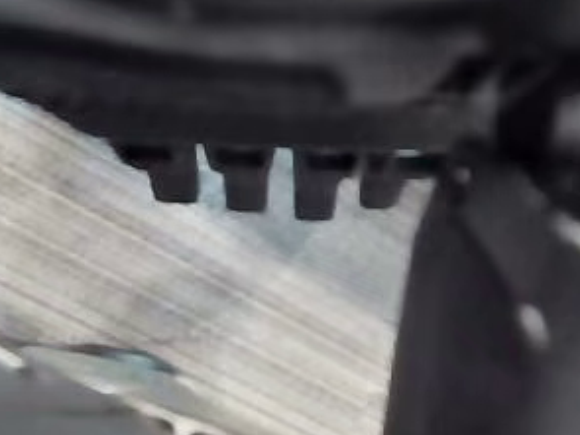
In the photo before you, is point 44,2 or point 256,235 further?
point 256,235

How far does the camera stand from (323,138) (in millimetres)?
73

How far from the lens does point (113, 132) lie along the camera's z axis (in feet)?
0.256

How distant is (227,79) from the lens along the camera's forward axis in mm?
62

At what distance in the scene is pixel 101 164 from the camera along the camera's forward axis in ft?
1.963

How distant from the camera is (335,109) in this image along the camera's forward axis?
6.5 centimetres

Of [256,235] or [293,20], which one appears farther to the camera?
[256,235]

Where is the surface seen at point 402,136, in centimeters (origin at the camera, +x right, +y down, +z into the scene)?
(1.3, -0.9, 7.0)

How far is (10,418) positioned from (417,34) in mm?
88

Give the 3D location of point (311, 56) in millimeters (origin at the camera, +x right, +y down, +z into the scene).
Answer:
(2, -16, 59)

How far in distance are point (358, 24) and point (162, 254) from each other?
573mm

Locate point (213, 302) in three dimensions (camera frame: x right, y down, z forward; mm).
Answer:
(-82, 92, 623)

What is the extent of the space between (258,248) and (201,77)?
1.892 ft

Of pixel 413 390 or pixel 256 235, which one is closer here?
pixel 413 390

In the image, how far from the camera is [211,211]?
62.6cm

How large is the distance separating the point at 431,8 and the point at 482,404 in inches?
1.41

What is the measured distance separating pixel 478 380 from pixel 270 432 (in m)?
0.629

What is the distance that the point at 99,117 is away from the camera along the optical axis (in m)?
0.073

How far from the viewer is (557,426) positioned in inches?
1.82

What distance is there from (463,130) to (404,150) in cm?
1.0

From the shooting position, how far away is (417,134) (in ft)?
0.226
